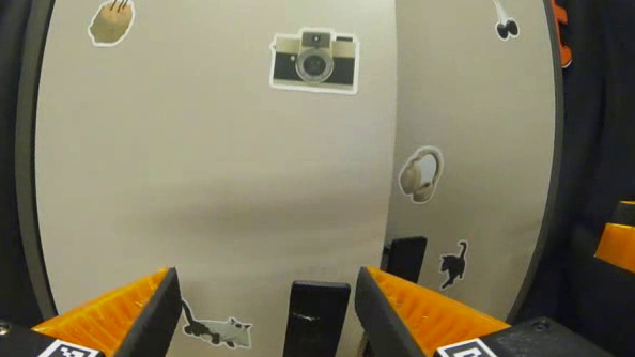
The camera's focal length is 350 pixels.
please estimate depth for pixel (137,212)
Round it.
approx. 0.19 m
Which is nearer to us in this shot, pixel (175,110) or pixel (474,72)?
pixel (175,110)
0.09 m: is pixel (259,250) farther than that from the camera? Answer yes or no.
yes
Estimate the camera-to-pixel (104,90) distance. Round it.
approx. 0.18 m
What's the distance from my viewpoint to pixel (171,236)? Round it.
approx. 0.19 m
